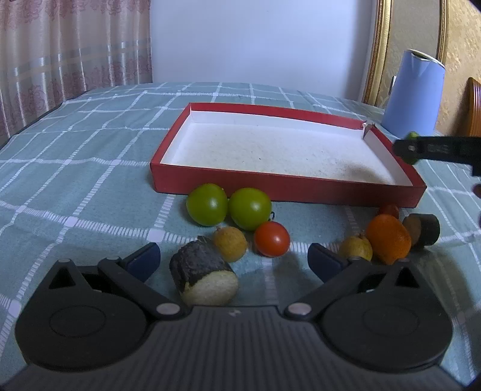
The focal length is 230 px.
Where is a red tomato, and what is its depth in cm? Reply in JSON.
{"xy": [271, 236], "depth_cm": 15.4}
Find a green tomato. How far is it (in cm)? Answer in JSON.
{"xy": [206, 204], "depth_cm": 16.9}
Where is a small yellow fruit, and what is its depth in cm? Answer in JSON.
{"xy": [231, 242], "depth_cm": 14.5}
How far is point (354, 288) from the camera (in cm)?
7.2
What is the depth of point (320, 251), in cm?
11.8
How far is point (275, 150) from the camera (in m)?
0.288
